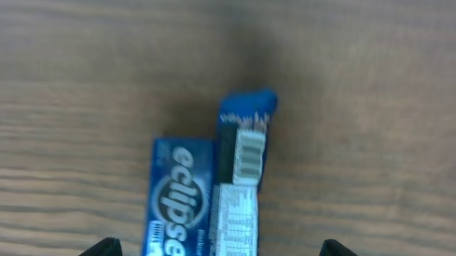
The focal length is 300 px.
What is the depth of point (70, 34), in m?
0.217
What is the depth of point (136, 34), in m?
0.215
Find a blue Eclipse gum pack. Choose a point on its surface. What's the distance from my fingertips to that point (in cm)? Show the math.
Where the fingertips would meet: pixel (215, 255), depth ≈ 9.5 cm
Blue Eclipse gum pack: pixel (174, 255), depth ≈ 16.5 cm
Ahead = object depth - fingertip depth = 16.5 - 9.5 = 7.0 cm
Right of the fingertips ≈ -2.3 cm
Down from the fingertips ≈ 2.5 cm
Total distance = √(ahead² + right² + down²) = √(7.0² + (-2.3)² + 2.5²) = 7.8 cm
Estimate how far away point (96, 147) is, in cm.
20.1
